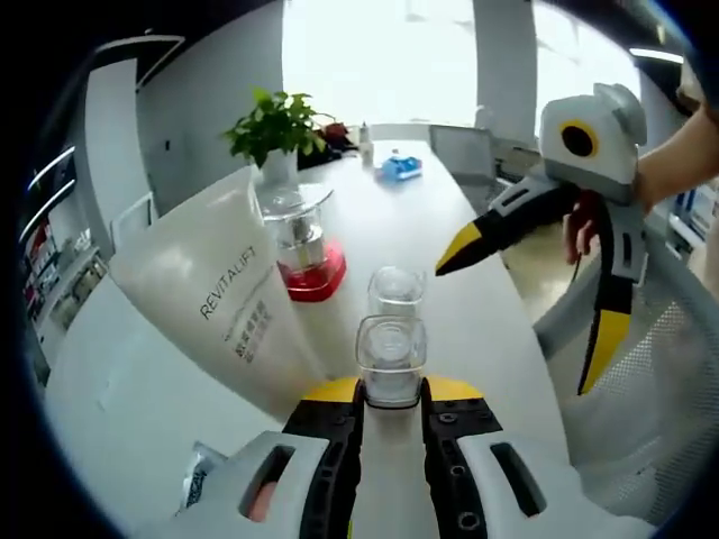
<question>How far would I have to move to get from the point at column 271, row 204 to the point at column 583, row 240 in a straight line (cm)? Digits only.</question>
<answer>23.3</answer>
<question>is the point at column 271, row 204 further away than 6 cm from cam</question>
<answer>Yep</answer>
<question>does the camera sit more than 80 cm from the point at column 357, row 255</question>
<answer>Nope</answer>
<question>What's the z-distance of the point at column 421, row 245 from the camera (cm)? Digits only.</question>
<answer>37.0</answer>
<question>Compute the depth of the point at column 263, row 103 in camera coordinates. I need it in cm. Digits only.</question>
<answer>60.1</answer>
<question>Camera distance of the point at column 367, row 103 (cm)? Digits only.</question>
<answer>169.0</answer>
